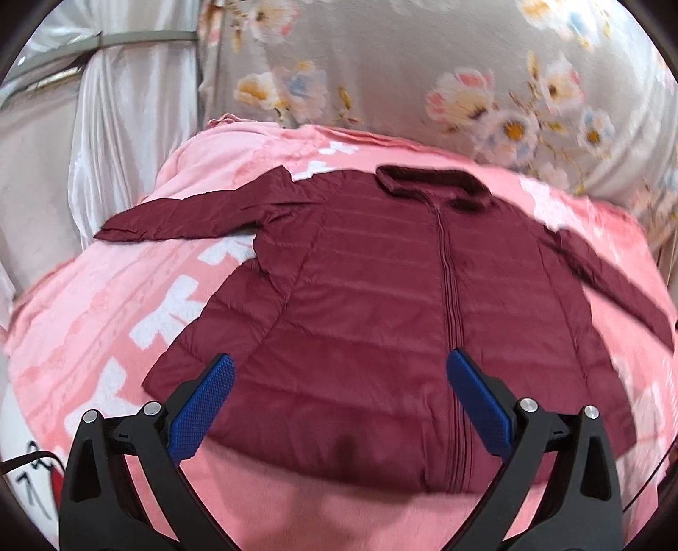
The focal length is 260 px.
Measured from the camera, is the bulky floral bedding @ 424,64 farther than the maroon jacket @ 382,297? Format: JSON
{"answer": true}
